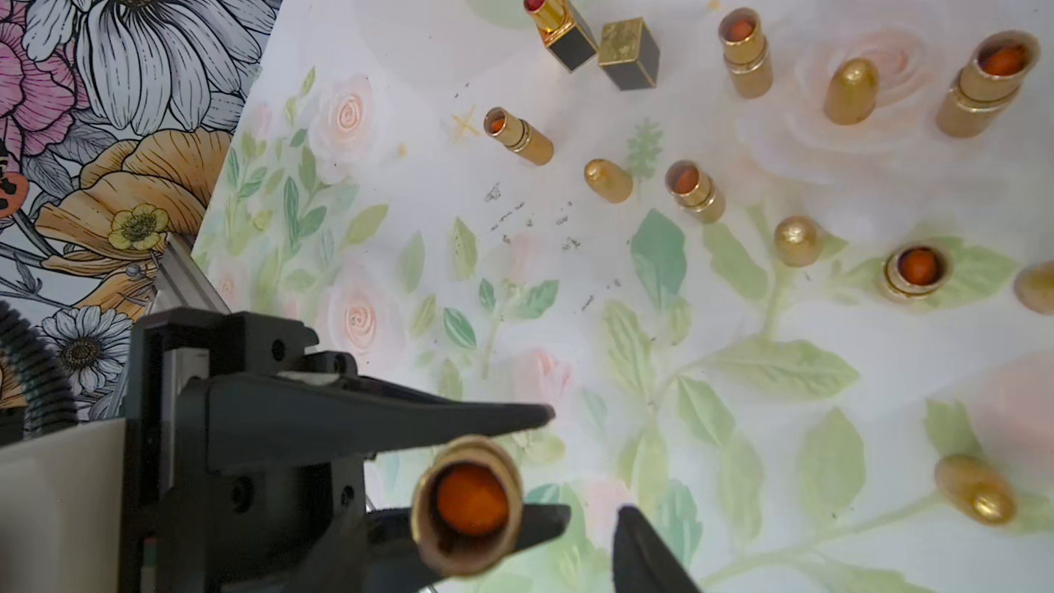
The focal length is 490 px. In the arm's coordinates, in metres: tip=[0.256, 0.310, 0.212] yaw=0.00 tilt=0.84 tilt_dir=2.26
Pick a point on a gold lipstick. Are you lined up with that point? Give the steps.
Gold lipstick: pixel (472, 499)
Going straight down, the gripper lands at: (711, 402)
Offset right in the image ≈ 0.007 m (measured in the arm's xy plane; from this camera angle, the point appears left of the landing spot)
Offset up in the image ≈ 0.010 m (measured in the arm's xy plane; from this camera angle, the point appears below the landing spot)
Image right, in the arm's axes = (cos(yaw), sin(yaw)) = (cos(0.00), sin(0.00)) = (1.000, 0.000)
Image up, in the arm's axes = (-sin(yaw), cos(yaw)) = (0.000, 1.000)
Move = offset right × image right + offset up × image up = 0.007 × (1.000, 0.000) + 0.010 × (0.000, 1.000) = (0.007, 0.010) m
New position = tip + move = (0.256, 0.310) + (0.007, 0.010) = (0.263, 0.320) m
Distance to move = √(0.007² + 0.010²) = 0.012 m
Lined up (within 0.02 m)? 0.012 < 0.02, so yes
